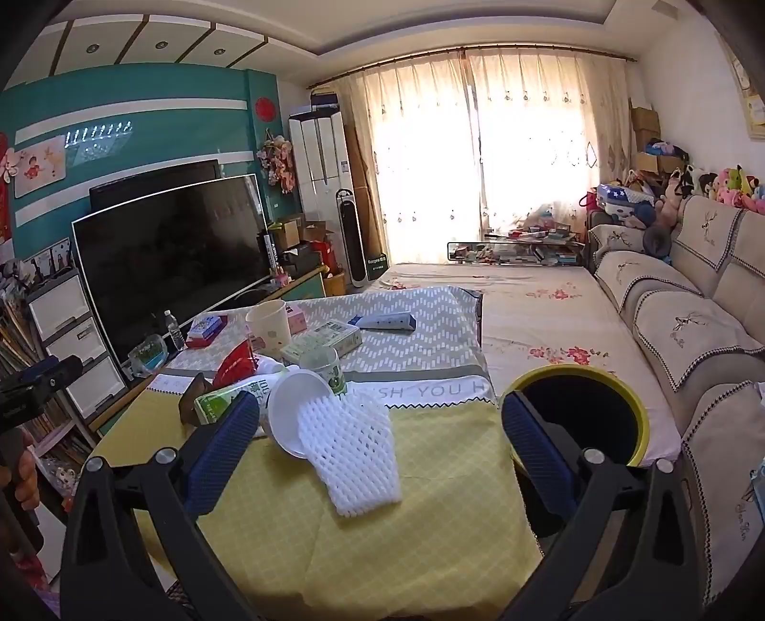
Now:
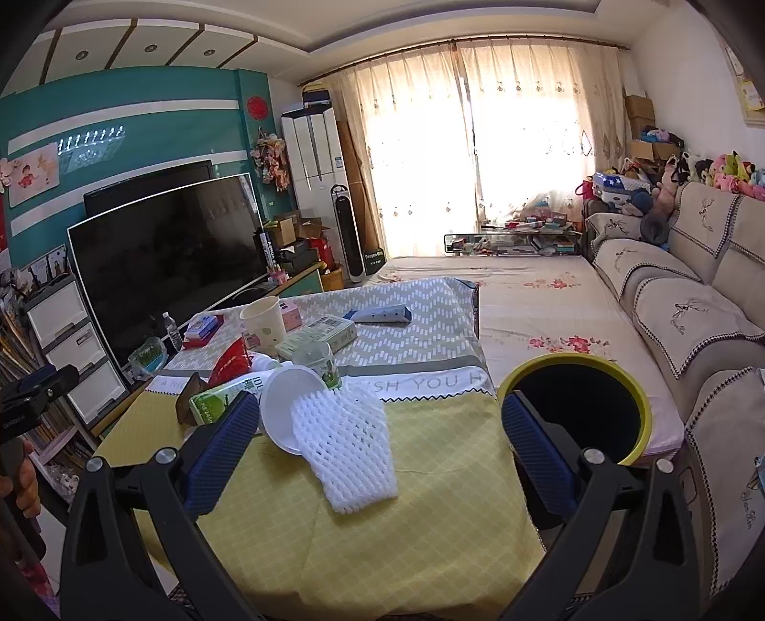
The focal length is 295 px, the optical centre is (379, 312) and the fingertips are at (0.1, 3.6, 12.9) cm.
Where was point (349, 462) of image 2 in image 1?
[354, 467]
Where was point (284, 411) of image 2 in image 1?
[290, 414]
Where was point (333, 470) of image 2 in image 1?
[338, 475]
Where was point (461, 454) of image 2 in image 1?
[464, 461]
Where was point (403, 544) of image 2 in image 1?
[405, 548]
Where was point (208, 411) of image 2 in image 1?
[213, 412]
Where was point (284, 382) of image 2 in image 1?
[291, 387]
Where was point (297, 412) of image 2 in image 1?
[303, 416]
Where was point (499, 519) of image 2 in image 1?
[499, 524]
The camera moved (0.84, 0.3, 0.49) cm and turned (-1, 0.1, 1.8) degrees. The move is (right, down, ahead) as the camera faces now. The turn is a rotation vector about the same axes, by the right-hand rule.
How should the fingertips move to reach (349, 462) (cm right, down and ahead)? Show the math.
In image 1: (354, 467)
Lens distortion: too large to triangulate
Depth ~ 24.2 cm
Right of the camera ~ -2.7 cm
Down from the camera ~ 13.6 cm
From the fingertips = (right, down, depth) - fingertips = (-2.7, 13.6, 24.2) - (0.1, 3.6, 12.9) = (-2.8, 10.0, 11.3) cm
Would the fingertips close on that exact spot? no
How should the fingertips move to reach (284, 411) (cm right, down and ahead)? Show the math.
In image 1: (290, 414)
Lens distortion: small
Corrected for the turn = (290, 414) rotated by (1, -0.1, -1.8) degrees = (293, 411)
Disparity in x = 293 - 284 = 9 px, too small to triangulate
Depth ~ 28.4 cm
Right of the camera ~ -9.9 cm
Down from the camera ~ 10.2 cm
From the fingertips = (right, down, depth) - fingertips = (-9.9, 10.2, 28.4) - (0.1, 3.6, 12.9) = (-10.0, 6.6, 15.5) cm
Would the fingertips close on that exact spot? no
